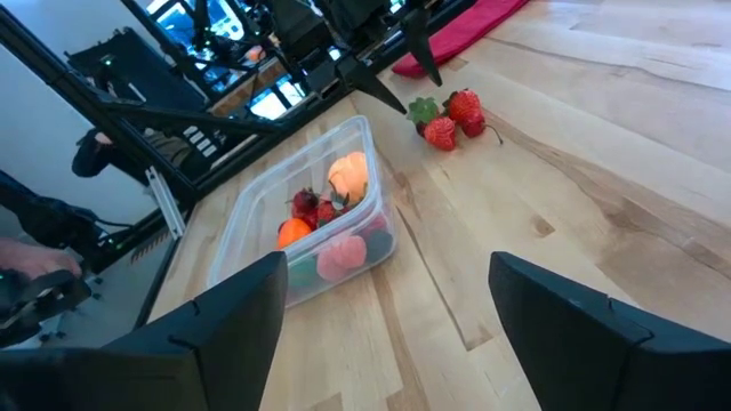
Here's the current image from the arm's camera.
Input: Along the gripper's pointing direction, would the pale orange round fruit located at (351, 175) lie beyond a 38 centimetres advance?
(A) No
(B) Yes
Output: A
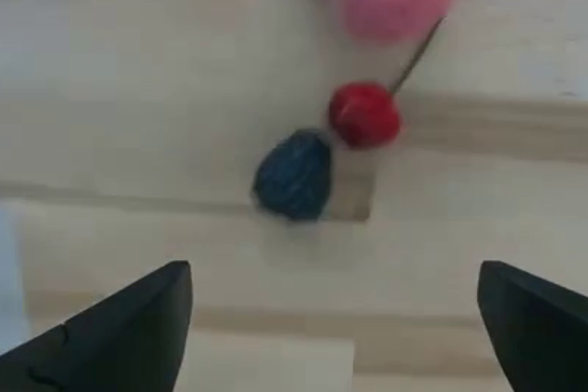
Input: Along the gripper's pointing direction, would the cherry lie beyond a 9 centimetres advance?
(A) Yes
(B) No
Output: B
